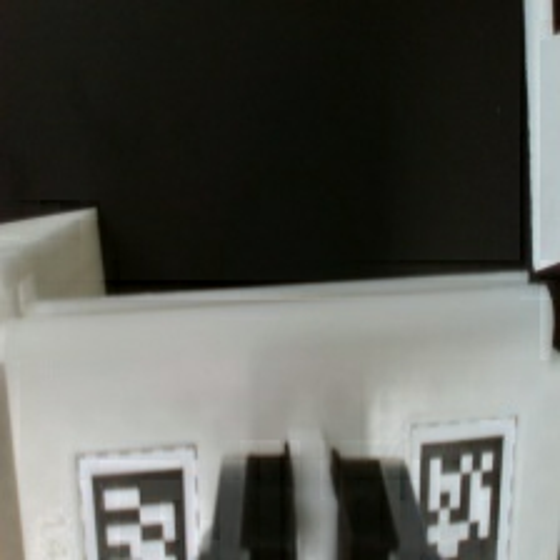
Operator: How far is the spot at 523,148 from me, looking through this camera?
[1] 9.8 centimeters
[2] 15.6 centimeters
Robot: [2] 15.6 centimeters
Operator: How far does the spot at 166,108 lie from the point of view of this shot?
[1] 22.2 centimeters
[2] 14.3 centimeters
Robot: [2] 14.3 centimeters
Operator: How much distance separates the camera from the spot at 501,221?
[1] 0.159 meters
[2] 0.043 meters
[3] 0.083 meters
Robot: [1] 0.159 meters
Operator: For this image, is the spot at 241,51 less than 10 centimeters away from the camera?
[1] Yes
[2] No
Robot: [2] No
